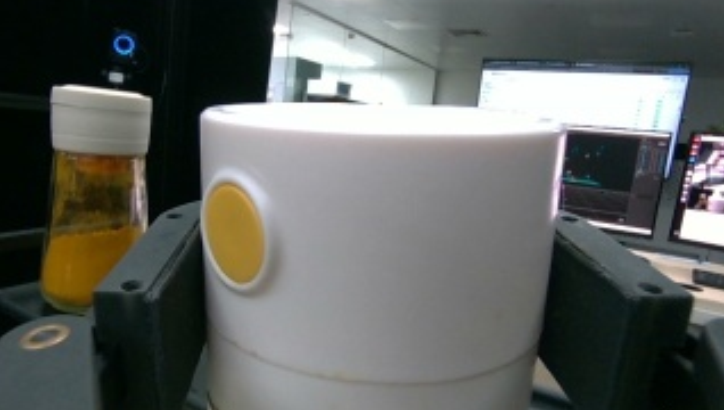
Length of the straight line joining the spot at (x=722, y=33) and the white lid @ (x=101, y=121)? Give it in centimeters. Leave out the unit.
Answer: 553.0
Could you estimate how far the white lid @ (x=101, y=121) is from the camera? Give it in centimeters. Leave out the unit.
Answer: 23.6
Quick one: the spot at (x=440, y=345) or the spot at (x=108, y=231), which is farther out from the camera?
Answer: spot at (x=108, y=231)
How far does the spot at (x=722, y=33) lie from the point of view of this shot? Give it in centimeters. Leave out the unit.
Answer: 450.4
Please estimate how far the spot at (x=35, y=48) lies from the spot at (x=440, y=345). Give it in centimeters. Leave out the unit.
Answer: 128.4
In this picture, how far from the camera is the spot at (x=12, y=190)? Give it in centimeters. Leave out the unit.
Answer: 105.0
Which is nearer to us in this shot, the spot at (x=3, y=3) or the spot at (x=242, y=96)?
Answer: spot at (x=3, y=3)
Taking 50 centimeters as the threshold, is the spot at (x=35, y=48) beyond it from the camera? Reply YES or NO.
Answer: YES
